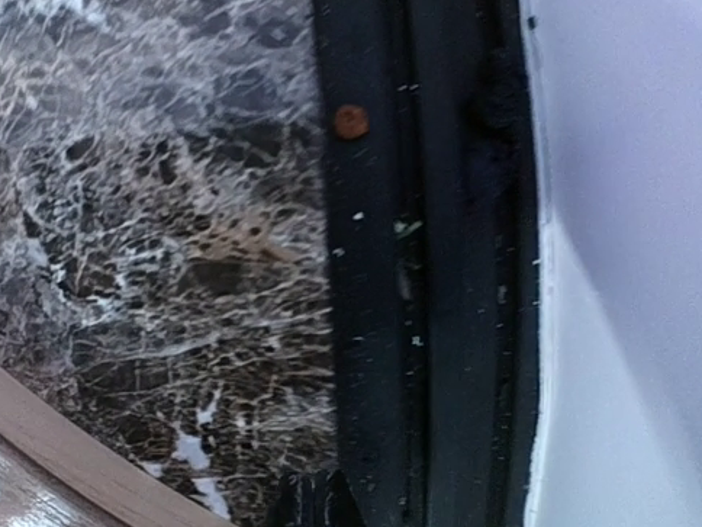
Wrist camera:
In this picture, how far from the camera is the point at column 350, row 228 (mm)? The camera is 118 millimetres from the point at column 350, row 228.
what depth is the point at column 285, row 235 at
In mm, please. It's roughly 108 millimetres from the lens.
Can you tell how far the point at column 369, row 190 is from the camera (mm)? 122 millimetres from the camera.
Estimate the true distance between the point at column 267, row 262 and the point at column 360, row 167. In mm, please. It comes to 33 millimetres.
